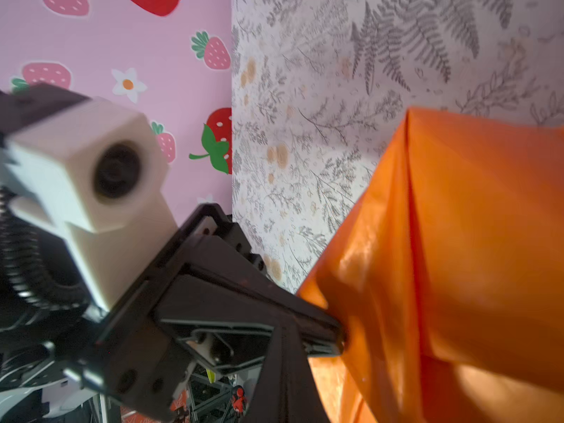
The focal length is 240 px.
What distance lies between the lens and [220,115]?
0.61 metres

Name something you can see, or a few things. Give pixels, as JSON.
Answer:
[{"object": "paper", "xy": [501, 238]}]

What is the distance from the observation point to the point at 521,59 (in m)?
0.13

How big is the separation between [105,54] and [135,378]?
58.6 cm

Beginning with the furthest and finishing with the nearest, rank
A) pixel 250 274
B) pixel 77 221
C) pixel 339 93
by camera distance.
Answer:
pixel 339 93, pixel 250 274, pixel 77 221

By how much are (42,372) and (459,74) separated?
354mm

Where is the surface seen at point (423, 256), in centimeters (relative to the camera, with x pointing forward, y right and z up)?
(6.8, 4.1, -1.2)

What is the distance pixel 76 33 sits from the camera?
439 millimetres

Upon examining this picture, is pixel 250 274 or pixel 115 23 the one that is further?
pixel 115 23

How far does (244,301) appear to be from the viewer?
0.348 feet

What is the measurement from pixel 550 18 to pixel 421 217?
0.16 m

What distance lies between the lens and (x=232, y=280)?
0.369 feet

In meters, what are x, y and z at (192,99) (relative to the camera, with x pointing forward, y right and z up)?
(0.571, -0.216, 0.252)

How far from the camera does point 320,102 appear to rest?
290mm

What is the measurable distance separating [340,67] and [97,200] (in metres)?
0.26

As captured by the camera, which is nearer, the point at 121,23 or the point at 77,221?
the point at 77,221

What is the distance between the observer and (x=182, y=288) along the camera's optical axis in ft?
0.37

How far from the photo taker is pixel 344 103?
0.26 m
